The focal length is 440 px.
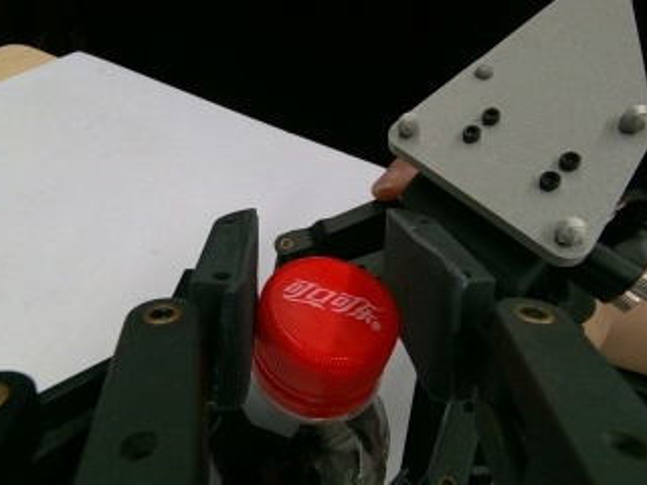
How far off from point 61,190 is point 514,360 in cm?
39.7

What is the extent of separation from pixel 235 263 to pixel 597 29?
14.4 centimetres

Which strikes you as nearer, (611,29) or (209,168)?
(611,29)

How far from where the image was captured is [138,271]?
1.084ft

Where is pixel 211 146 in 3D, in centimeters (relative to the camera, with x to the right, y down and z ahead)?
(-12.2, -10.4, 46.7)

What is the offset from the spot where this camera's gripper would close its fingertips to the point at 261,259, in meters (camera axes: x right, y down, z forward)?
(-0.055, 0.007, 0.262)

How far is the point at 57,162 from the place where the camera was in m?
0.386

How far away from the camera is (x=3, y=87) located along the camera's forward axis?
0.439 meters

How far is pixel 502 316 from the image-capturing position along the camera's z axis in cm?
7.5

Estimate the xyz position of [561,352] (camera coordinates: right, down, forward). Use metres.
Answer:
(0.035, 0.016, 0.067)

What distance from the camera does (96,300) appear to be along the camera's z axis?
303 millimetres

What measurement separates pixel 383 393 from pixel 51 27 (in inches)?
52.16

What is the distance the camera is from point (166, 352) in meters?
0.062

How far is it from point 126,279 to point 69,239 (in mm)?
61

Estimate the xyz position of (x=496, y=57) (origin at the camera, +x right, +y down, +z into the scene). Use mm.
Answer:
(57, -62, 150)

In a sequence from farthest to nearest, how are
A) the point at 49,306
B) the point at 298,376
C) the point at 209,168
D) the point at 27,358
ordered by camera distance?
the point at 209,168 → the point at 49,306 → the point at 27,358 → the point at 298,376

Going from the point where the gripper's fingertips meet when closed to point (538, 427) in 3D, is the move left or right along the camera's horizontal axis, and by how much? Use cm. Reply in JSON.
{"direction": "right", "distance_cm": 2.7}

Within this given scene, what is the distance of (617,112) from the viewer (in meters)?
0.138

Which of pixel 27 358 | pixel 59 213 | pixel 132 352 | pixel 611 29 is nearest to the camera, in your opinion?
pixel 132 352

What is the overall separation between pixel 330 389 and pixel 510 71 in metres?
0.118

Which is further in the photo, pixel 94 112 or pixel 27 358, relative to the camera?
pixel 94 112

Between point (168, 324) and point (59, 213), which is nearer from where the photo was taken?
point (168, 324)

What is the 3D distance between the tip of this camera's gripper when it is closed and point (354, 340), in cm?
2.4

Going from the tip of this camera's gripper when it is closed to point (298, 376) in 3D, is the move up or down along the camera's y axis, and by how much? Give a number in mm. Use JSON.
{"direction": "down", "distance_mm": 21}

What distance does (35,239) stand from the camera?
1.058 ft

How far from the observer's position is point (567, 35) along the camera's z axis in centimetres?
15.0

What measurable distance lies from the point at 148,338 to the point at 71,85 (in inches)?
20.55
